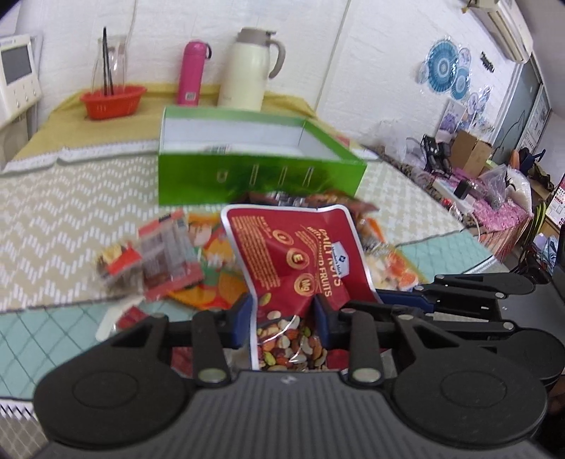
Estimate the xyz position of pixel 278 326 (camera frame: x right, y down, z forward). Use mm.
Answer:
(-7, 49, 136)

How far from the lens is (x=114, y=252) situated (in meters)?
0.177

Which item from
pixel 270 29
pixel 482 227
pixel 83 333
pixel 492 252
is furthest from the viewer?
pixel 492 252

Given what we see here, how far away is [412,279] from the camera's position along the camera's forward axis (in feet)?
0.935

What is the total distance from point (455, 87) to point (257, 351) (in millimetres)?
1657

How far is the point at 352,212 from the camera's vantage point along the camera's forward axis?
28.1 cm

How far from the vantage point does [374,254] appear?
30.2 centimetres

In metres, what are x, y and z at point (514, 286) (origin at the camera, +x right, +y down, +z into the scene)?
(0.175, 0.041, 0.148)

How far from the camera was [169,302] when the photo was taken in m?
0.192

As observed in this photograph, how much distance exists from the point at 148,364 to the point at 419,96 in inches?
55.82

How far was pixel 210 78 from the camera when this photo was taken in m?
0.670

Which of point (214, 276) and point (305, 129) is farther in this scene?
point (305, 129)

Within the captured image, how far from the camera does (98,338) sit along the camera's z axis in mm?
145

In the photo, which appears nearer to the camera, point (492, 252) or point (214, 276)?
point (214, 276)

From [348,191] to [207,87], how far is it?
0.585m

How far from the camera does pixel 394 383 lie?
5.3cm

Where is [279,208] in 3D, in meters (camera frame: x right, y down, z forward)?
(-0.008, -0.018, 0.177)

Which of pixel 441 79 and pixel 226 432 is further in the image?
pixel 441 79

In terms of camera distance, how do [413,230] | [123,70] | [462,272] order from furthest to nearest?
[123,70] > [413,230] > [462,272]

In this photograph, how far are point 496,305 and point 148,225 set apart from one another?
311 mm

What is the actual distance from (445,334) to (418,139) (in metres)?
1.229

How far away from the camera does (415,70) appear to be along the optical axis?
0.950m

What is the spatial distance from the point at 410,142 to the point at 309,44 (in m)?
0.622
